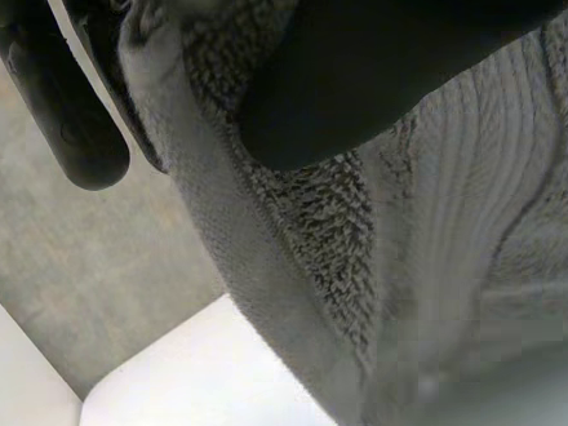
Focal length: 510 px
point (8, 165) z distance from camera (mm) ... 642
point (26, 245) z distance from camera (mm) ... 673
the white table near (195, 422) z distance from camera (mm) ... 546
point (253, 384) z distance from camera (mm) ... 552
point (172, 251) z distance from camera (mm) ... 737
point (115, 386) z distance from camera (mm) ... 702
